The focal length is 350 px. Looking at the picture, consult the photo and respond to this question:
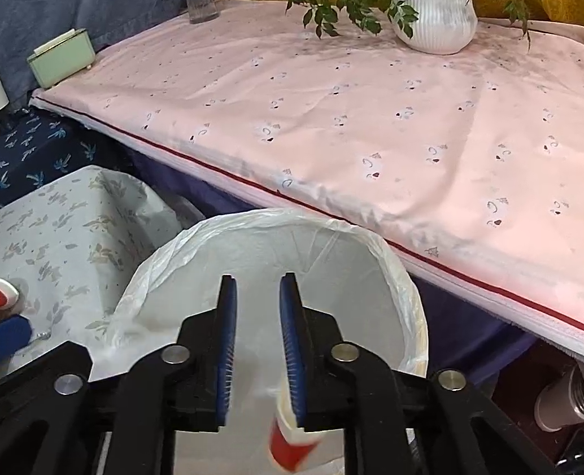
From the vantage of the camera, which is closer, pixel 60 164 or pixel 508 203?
pixel 508 203

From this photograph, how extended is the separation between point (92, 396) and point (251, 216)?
26.0 cm

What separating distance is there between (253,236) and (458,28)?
45.8 cm

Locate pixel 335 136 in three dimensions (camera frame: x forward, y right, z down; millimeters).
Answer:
(357, 47, -105)

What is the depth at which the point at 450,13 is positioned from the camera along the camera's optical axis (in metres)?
0.424

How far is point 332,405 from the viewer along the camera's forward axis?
0.073 metres

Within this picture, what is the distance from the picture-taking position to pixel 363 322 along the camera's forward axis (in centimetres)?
34.7

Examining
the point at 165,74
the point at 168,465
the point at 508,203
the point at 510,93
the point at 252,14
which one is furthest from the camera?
the point at 252,14

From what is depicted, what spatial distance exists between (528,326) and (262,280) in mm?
268

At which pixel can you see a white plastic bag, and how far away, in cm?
[407, 301], 24.3 cm

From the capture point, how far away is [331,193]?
299 mm

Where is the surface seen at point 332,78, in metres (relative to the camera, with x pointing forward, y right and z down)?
(0.465, 0.062, -0.226)

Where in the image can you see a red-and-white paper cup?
[291,434]

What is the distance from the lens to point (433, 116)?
0.365 metres

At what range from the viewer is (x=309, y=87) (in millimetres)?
452

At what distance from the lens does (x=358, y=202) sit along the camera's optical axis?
28.7 cm

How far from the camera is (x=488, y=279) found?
0.229m

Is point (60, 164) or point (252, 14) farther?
point (252, 14)

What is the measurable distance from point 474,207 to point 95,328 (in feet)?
1.116
